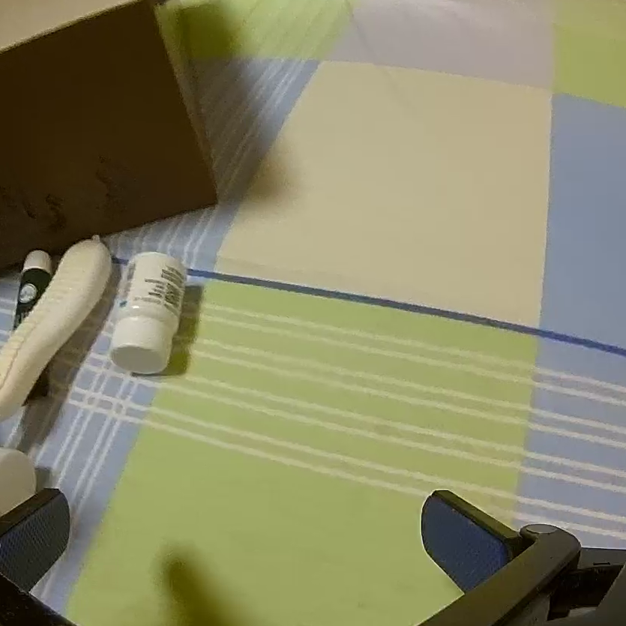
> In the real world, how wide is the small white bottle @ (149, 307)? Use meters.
0.025 meters
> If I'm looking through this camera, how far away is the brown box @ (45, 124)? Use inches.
8.3 inches
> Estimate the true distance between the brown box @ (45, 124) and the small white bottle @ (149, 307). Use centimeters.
9.1 centimeters
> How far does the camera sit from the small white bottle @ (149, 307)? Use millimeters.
225 millimeters
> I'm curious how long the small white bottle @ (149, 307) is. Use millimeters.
52 millimeters
